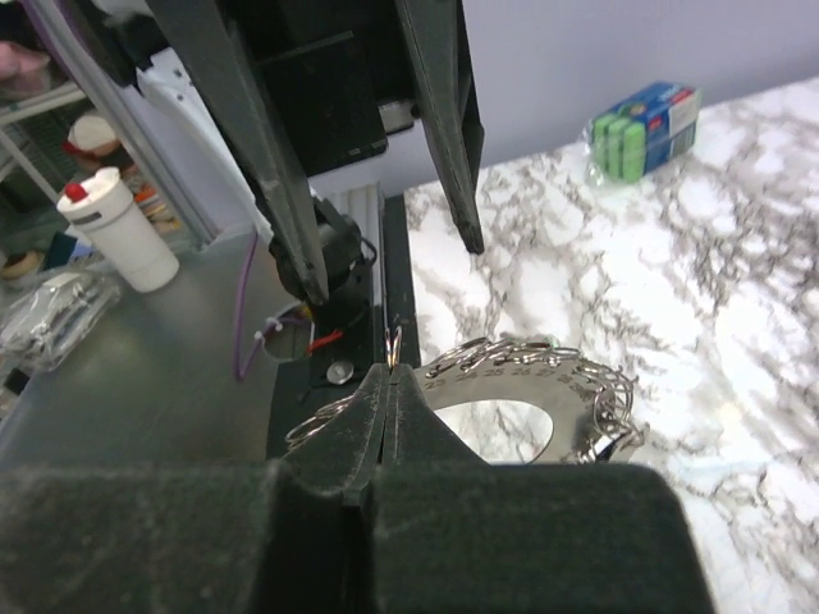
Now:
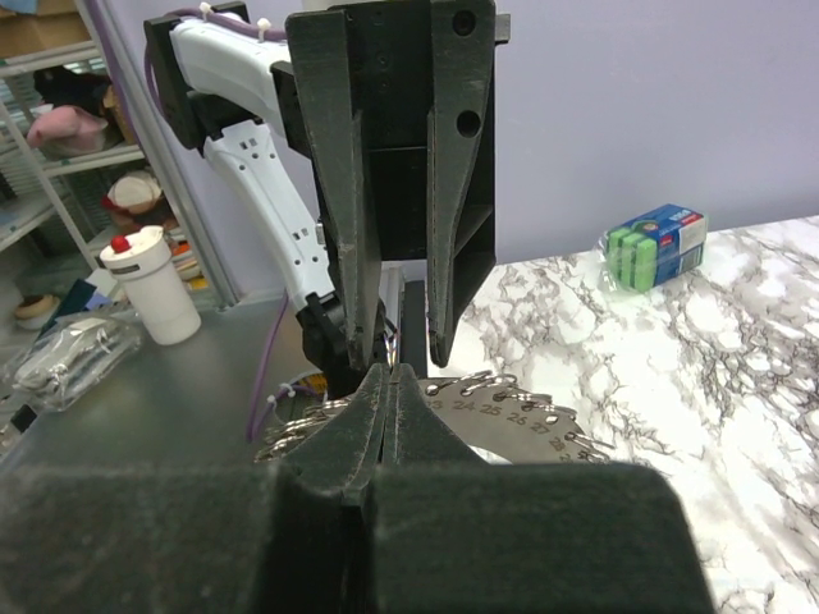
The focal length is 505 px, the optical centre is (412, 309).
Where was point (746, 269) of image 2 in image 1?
[742, 145]
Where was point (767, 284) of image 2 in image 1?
[764, 160]
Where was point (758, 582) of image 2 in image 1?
[750, 465]
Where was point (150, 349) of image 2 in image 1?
[132, 298]
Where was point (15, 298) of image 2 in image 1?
[2, 258]
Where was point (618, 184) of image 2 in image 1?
[602, 65]
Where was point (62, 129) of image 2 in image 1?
[1, 71]
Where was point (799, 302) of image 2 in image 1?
[797, 176]
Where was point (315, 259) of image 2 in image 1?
hidden
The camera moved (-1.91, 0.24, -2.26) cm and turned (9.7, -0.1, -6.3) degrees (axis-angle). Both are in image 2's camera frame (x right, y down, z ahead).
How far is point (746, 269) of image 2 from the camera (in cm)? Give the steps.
Match in image 1: (742, 145)
Lens distortion: small
With the camera's turn undone = (742, 145) rotated by (-9.7, 0.1, 6.3) degrees = (743, 271)
Disparity in x = 743 - 746 = -3 px, too small to triangulate
Estimated depth ≈ 67.5 cm
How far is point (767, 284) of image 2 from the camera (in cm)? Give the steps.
Match in image 1: (764, 160)
Lens distortion: small
With the camera's turn undone = (764, 160) rotated by (-9.7, 0.1, 6.3) degrees = (765, 287)
Disparity in y = 287 - 284 = 3 px, too small to triangulate
Estimated depth ≈ 64.1 cm
